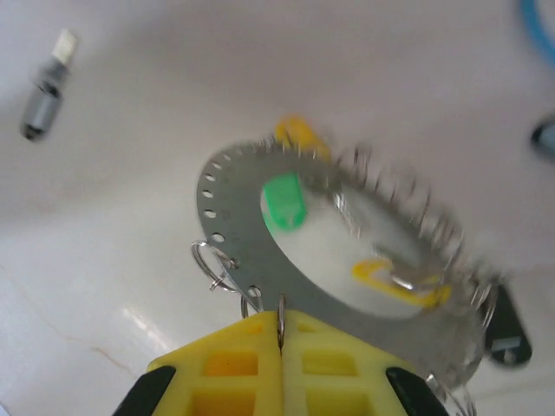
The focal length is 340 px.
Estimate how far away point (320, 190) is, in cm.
21.5
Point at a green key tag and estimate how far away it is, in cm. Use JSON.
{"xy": [284, 203], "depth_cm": 20.3}
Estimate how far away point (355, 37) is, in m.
0.246
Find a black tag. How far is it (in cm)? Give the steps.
Location: (509, 334)
Endpoints: (486, 335), (519, 321)
Apparent size = √((519 − 486)² + (335 − 321)²) = 36 px
Actual size ≈ 2.0 cm
Distance from the camera = focal length × actual size ÷ apparent size = 340 × 2.0 ÷ 36 = 18.9 cm
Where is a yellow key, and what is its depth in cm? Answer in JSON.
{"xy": [381, 276], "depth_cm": 19.8}
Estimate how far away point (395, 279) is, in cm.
19.6
